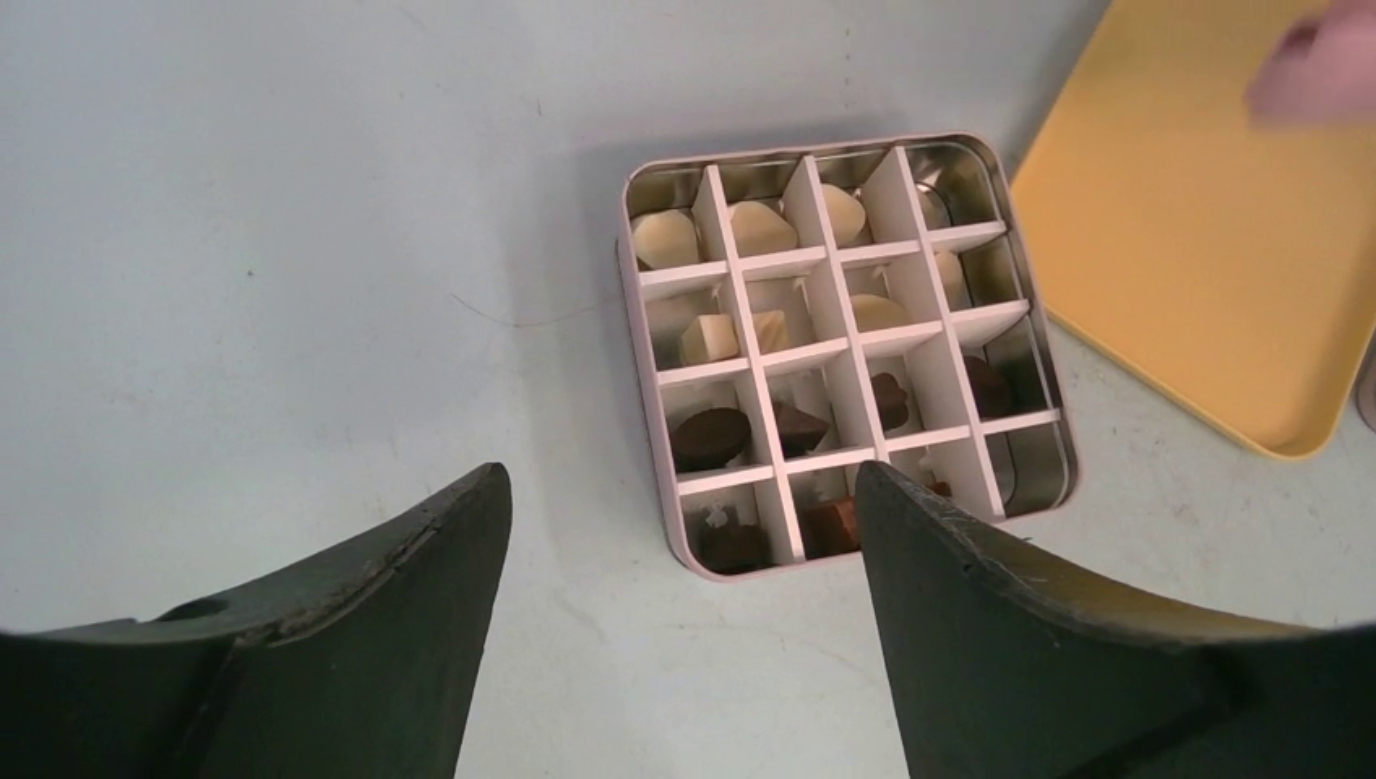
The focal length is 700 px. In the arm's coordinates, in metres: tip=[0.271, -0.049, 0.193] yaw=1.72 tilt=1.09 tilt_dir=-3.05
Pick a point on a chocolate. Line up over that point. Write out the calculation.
Chocolate: at (805, 429)
Going straight down, the gripper lands at: (641, 507)
Gap right in the image ≈ 0.072 m
Gap up in the image ≈ 0.034 m
Image right, in the arm's axes = (cos(yaw), sin(yaw)) = (cos(1.72), sin(1.72)) = (-0.149, 0.989)
Image up, in the arm's axes = (-sin(yaw), cos(yaw)) = (-0.989, -0.149)
Move = gap right * image right + gap up * image up = 0.072 * (-0.149, 0.989) + 0.034 * (-0.989, -0.149) = (-0.044, 0.066) m
New position = tip + move = (0.271, -0.049) + (-0.044, 0.066) = (0.227, 0.017) m
Distance to move = sqrt((-0.044)^2 + 0.066^2) = 0.079 m
Lined up to begin with (within 0.02 m)? 0.079 >= 0.02, so no
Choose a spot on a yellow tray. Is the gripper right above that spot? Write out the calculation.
Yellow tray: at (1196, 215)
Going straight down, the gripper lands at: (641, 507)
Gap right in the image ≈ 0.321 m
Gap up in the image ≈ 0.168 m
Image right, in the arm's axes = (cos(yaw), sin(yaw)) = (cos(1.72), sin(1.72)) = (-0.149, 0.989)
Image up, in the arm's axes = (-sin(yaw), cos(yaw)) = (-0.989, -0.149)
Move = gap right * image right + gap up * image up = 0.321 * (-0.149, 0.989) + 0.168 * (-0.989, -0.149) = (-0.214, 0.292) m
New position = tip + move = (0.271, -0.049) + (-0.214, 0.292) = (0.057, 0.243) m
Distance to move = sqrt((-0.214)^2 + 0.292^2) = 0.362 m
Lined up (within 0.02 m)? 0.362 >= 0.02, so no
